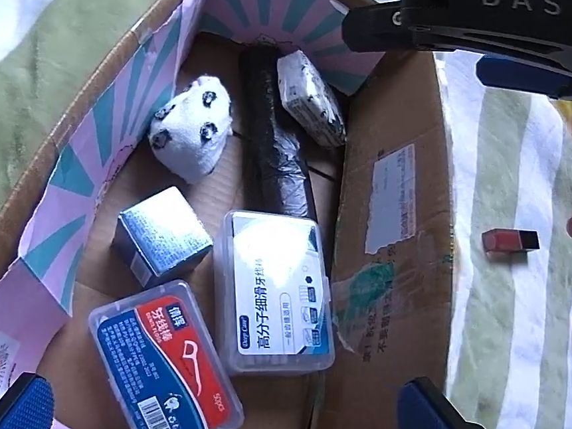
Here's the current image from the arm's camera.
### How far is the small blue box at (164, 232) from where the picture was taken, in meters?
0.197 m.

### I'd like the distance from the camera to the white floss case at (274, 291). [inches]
8.2 in.

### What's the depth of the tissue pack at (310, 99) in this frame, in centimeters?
24.2 cm.

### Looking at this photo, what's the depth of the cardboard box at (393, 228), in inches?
8.2 in.

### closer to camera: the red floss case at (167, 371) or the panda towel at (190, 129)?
The red floss case.

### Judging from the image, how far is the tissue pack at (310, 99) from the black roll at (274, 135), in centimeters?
3.4 cm.

